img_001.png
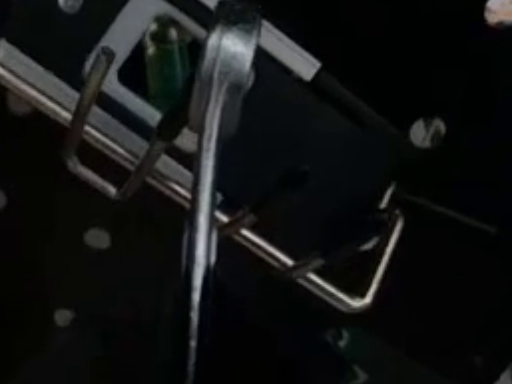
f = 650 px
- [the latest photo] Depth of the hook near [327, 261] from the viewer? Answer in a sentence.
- The hook near [327, 261] lies at roughly 7.4 inches from the camera.
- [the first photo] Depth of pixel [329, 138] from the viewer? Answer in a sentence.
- Pixel [329, 138] has a depth from the camera of 6.7 inches.
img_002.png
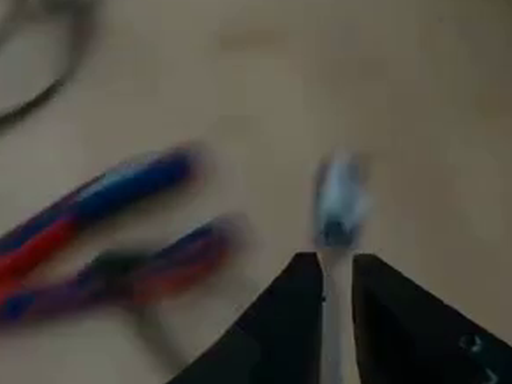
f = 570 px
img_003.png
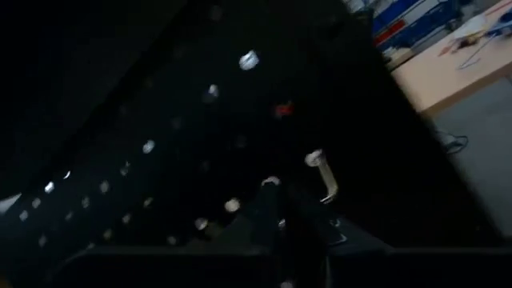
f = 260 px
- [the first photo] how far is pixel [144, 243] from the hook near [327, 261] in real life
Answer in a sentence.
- Going straight from the hook near [327, 261] to pixel [144, 243] covers 2.0 inches.
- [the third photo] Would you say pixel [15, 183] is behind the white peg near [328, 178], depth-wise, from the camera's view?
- yes
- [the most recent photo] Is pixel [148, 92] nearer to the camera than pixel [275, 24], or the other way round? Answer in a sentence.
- Between pixel [275, 24] and pixel [148, 92], the one more in the foreground is pixel [275, 24].
